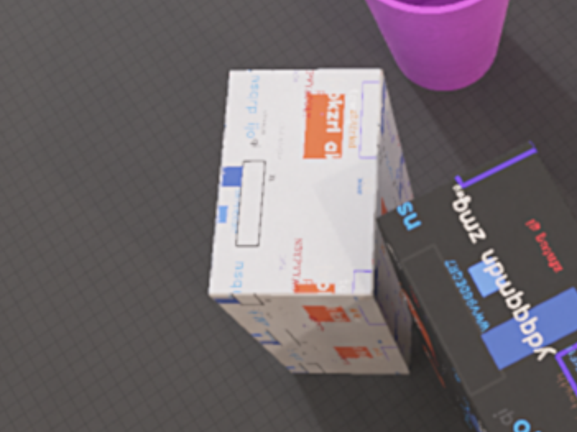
- For this image, is pixel (76, 418) less than 38 in away from the camera?
[A] Yes
[B] No
- [A]
- For this image, is the box at (574, 413) less than 10 in away from the camera?
[A] No
[B] Yes
- [A]
- For this image, is pixel (436, 386) less than 10 in away from the camera?
[A] Yes
[B] No
- [B]
- For this image, is pixel (329, 92) less than 8 in away from the camera?
[A] Yes
[B] No
- [B]
- For this image, is pixel (482, 53) less than 12 in away from the camera?
[A] No
[B] Yes
- [A]
